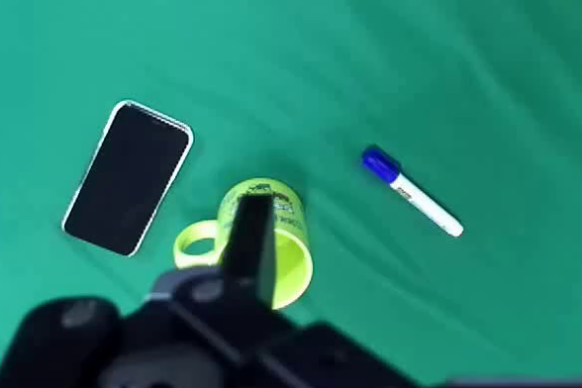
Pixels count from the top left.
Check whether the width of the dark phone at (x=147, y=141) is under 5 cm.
nope

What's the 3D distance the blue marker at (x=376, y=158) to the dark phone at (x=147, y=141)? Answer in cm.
Around 21.2 cm, point to point.

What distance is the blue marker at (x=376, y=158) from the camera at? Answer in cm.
It's 68.8 cm away.

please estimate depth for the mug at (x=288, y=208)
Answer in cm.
66.1 cm.

